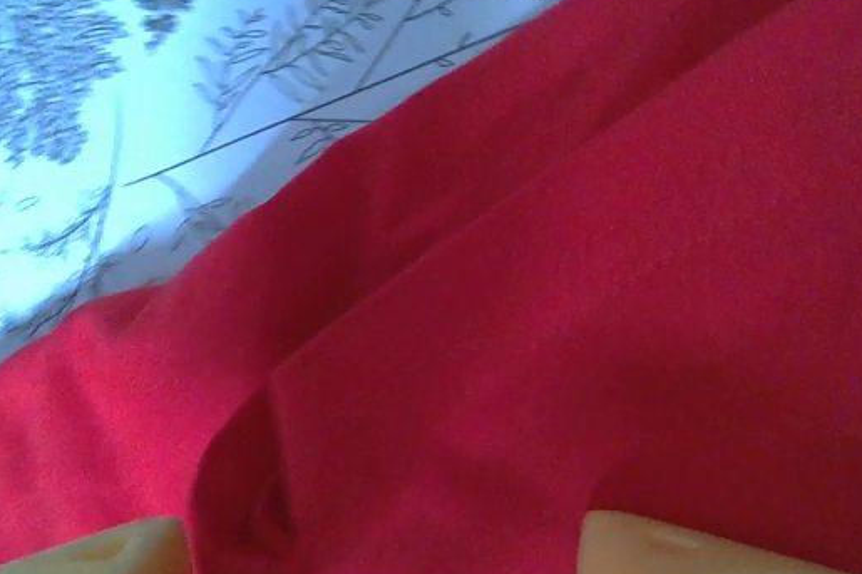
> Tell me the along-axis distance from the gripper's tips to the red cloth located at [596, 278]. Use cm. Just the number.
1.9
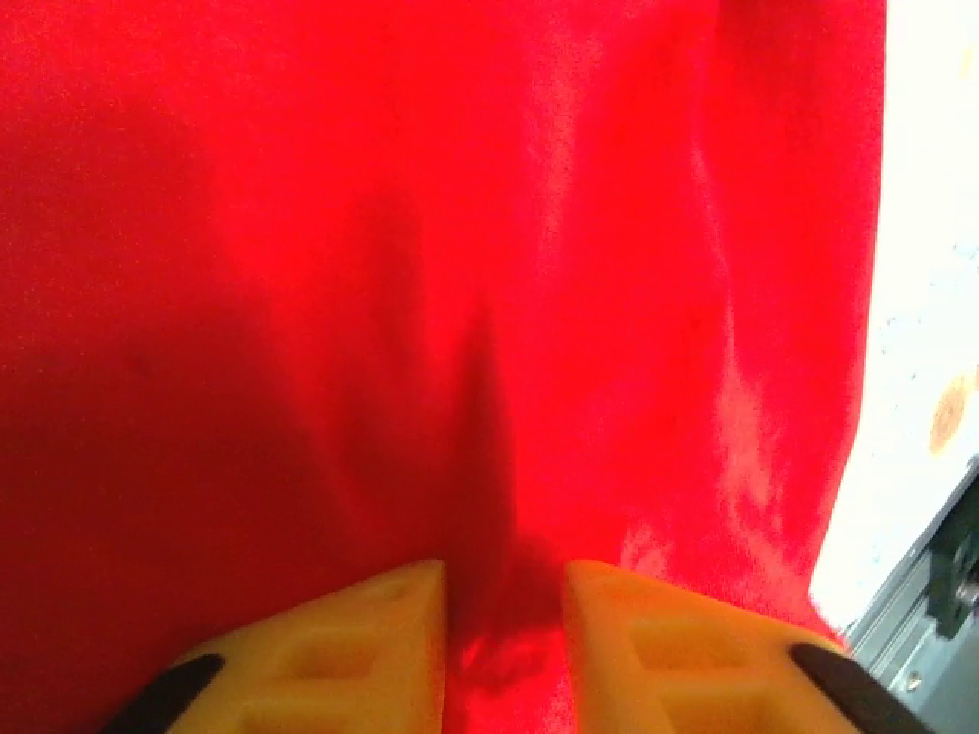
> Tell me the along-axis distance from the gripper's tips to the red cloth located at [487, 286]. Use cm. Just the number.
1.6
